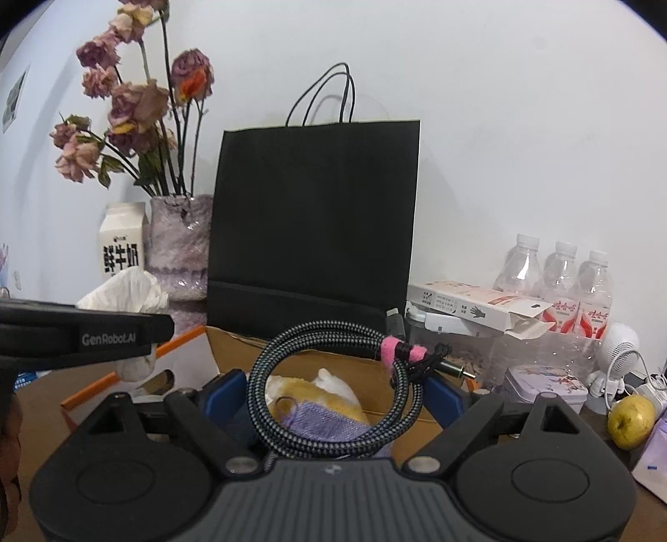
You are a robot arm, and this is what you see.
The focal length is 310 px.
How far from the camera would you say the spot at pixel x=520, y=106 is?
A: 0.49 metres
B: 0.32 metres
=> B
Let me know whether the spot at pixel x=183, y=74 is farther from the camera than 0.4 metres.
A: Yes
B: No
=> B
How far is it from the spot at pixel x=259, y=158 over to the spot at pixel x=82, y=230?
A: 0.64 metres
B: 1.29 metres
C: 0.16 metres
D: 0.32 metres
=> A
How much more distant than the spot at pixel x=259, y=158 is the spot at pixel x=175, y=173?
A: 0.03 metres
B: 0.02 metres
C: 0.16 metres
D: 0.07 metres
=> D
Can you tell if the spot at pixel x=82, y=230 is closer to the camera than the spot at pixel x=515, y=271?
A: Yes
B: No
=> B
What's the depth of the spot at pixel x=454, y=255 in this frame?
A: 0.10 metres
B: 0.40 metres
C: 0.15 metres
D: 0.25 metres
=> B
Please estimate how far the spot at pixel x=183, y=74 lies from the spot at pixel x=454, y=255.
A: 0.25 metres
B: 0.41 metres
C: 0.15 metres
D: 0.09 metres
=> B
